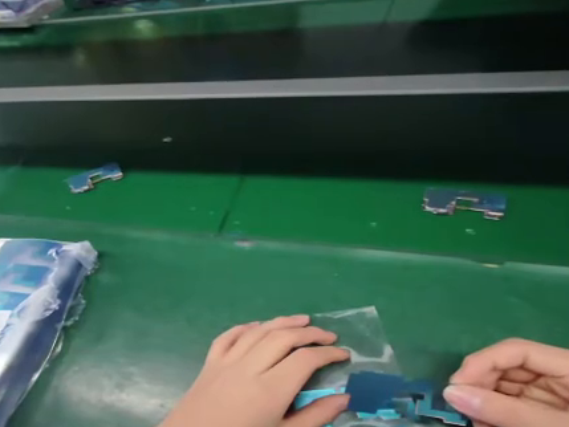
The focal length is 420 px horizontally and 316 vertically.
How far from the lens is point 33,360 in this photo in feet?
0.999

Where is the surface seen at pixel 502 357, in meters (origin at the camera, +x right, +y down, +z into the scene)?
(0.119, 0.108, 0.244)

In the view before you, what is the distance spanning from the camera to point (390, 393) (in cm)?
23.8

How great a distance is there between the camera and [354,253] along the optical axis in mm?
380

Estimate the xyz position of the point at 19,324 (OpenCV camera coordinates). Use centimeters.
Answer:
(-21.6, 11.9, 29.9)

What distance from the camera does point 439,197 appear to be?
0.436 meters

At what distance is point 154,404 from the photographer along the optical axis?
0.921 ft

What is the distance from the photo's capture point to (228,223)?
1.392ft

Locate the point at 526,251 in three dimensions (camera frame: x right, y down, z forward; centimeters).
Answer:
(19.5, 4.7, 38.4)

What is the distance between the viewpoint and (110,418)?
27.2 centimetres

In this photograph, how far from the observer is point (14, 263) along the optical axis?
1.149 feet

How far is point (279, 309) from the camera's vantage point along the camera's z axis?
0.338 metres
